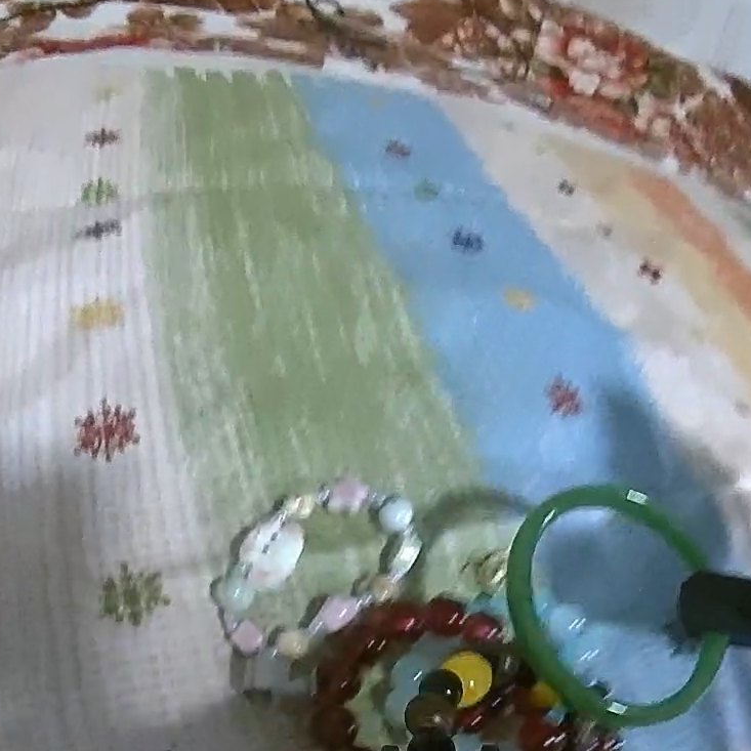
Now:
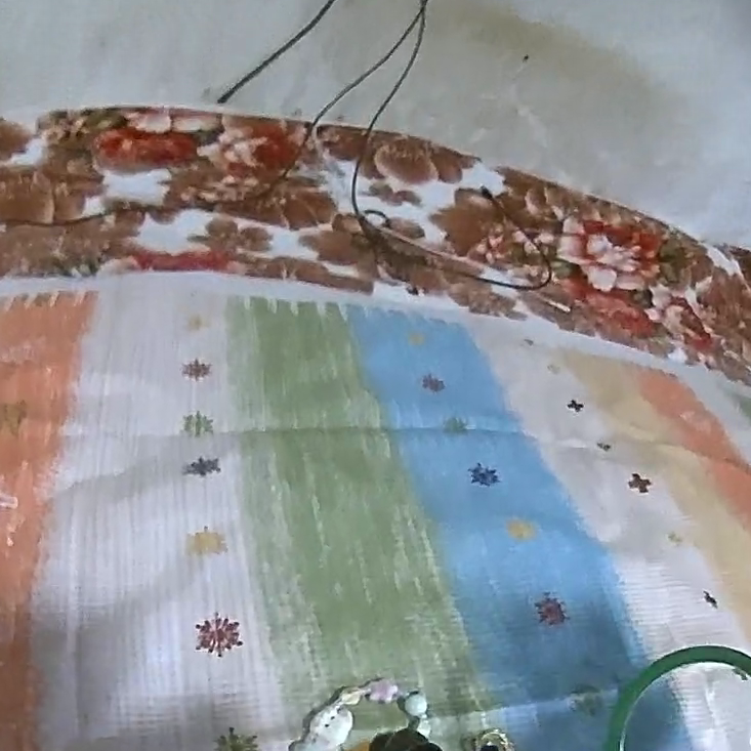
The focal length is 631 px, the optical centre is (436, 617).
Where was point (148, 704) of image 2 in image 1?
[4, 541]
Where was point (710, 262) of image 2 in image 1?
[701, 82]
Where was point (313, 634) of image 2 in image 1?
[243, 420]
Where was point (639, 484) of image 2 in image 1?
[649, 272]
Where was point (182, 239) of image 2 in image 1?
[99, 27]
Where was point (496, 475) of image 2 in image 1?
[481, 242]
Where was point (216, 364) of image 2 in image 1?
[127, 128]
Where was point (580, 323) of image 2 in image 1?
[562, 118]
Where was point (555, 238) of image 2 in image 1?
[533, 37]
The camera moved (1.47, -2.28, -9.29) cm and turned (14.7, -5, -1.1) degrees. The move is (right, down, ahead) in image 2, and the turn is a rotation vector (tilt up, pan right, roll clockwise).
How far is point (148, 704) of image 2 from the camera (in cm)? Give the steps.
In image 1: (4, 541)
Lens distortion: too large to triangulate
Depth ≈ 25.4 cm
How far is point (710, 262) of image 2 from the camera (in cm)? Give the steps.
In image 1: (701, 82)
Lens distortion: too large to triangulate
Depth ≈ 86.6 cm
